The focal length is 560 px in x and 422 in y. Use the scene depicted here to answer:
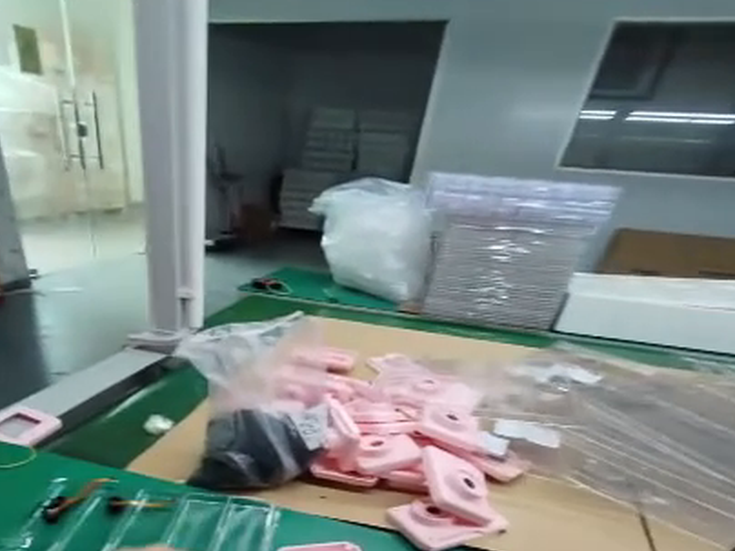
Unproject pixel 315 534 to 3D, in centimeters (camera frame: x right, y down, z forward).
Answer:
(-3.9, 29.0, 43.5)

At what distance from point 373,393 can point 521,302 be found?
25.74 inches

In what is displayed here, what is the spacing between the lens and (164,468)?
1.741ft

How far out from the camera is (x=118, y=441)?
23.22 inches

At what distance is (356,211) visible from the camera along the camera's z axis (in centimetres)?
144.4

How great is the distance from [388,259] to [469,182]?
27.6 centimetres

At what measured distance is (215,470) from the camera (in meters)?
0.499

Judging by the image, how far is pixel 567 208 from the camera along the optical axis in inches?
47.12

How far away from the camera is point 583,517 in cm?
51.8

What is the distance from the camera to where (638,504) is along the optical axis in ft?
1.786

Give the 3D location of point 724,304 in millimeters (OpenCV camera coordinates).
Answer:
(710, 95, 1320)

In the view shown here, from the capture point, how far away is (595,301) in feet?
4.272

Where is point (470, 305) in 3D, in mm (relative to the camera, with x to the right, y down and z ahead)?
(213, 87, 1295)

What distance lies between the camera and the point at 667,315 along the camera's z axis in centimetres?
129.3
